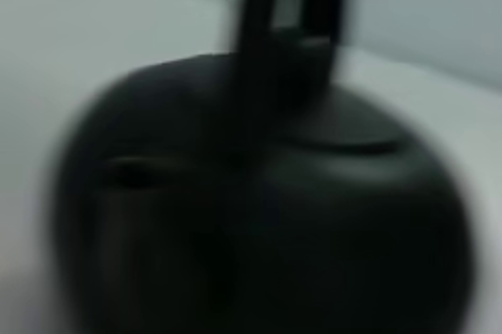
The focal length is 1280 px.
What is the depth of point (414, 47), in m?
0.872
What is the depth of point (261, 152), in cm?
33.6
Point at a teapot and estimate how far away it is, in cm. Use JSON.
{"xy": [263, 238], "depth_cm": 33.2}
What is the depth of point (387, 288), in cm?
33.7
